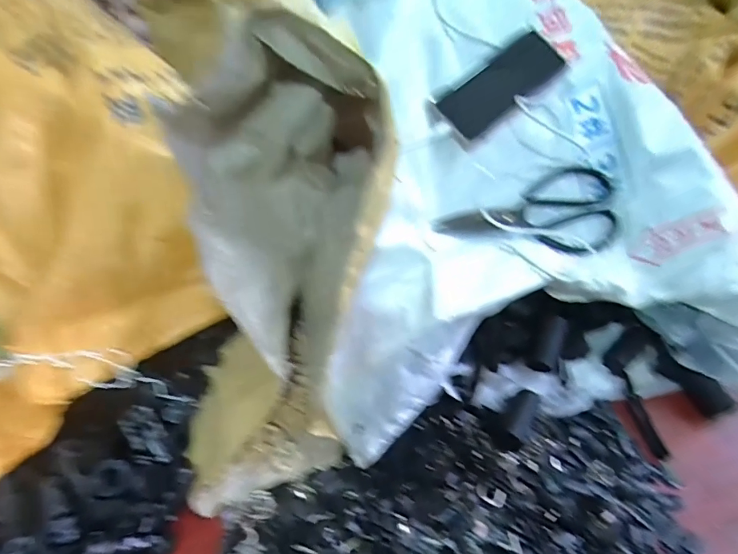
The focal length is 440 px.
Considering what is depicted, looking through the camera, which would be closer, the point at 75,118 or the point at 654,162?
the point at 75,118

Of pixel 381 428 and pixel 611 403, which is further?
pixel 611 403

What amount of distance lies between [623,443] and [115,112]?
59.8cm

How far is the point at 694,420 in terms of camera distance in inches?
18.85

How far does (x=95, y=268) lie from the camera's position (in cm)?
39.0

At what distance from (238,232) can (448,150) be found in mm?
264

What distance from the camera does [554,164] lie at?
1.702ft

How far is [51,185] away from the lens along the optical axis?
0.395 m

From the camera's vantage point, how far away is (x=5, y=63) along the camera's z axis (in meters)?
0.410

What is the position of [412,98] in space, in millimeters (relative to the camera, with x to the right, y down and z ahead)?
(50, -204, 503)

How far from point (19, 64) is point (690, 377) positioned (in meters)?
0.745

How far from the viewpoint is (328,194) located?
18.00 inches

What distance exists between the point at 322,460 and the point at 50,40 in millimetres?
494

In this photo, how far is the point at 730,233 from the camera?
44.0cm

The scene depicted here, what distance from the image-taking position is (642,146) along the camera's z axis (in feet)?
1.640

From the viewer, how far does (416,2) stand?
51.4 centimetres

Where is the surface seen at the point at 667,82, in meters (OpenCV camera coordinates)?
(0.419, -0.274, 0.616)

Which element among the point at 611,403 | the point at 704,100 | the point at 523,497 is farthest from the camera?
the point at 704,100

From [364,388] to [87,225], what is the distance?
0.286 meters

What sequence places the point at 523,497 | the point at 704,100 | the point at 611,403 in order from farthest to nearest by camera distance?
1. the point at 704,100
2. the point at 611,403
3. the point at 523,497

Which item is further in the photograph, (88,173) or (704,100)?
(704,100)

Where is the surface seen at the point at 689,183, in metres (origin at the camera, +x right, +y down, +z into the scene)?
(0.338, -0.098, 0.463)

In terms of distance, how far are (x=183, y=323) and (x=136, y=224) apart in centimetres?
10.4
